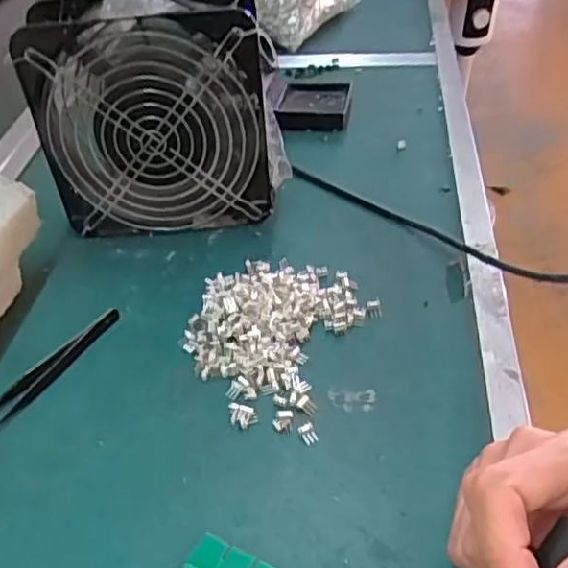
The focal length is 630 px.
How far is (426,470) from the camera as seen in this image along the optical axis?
31.3 cm

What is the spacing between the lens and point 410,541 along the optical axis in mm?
285

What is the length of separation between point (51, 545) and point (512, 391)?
0.826ft

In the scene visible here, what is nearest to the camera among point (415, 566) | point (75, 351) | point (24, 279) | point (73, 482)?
point (415, 566)

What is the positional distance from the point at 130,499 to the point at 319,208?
0.262 metres

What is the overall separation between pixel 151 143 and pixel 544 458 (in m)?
0.317

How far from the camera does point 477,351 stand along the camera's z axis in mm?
374

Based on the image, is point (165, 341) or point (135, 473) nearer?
point (135, 473)

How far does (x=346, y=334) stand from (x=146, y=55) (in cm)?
20.6

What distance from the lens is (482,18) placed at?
1463mm

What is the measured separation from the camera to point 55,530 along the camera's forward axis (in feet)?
0.979

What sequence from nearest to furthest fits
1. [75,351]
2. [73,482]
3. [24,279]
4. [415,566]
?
[415,566]
[73,482]
[75,351]
[24,279]

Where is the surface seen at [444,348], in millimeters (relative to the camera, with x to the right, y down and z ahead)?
(96, 40, 379)

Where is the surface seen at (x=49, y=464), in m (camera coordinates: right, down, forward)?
(-0.126, 0.097, 0.327)

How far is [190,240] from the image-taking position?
0.465m

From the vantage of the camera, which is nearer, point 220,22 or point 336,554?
point 336,554

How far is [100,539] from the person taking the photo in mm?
294

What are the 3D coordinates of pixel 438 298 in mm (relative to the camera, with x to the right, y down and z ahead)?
(100, 11, 414)

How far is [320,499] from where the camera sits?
0.302m

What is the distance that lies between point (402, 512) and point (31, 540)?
18.1 cm

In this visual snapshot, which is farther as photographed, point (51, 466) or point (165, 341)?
point (165, 341)

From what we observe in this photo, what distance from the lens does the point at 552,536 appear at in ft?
0.679

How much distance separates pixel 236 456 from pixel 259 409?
31 millimetres
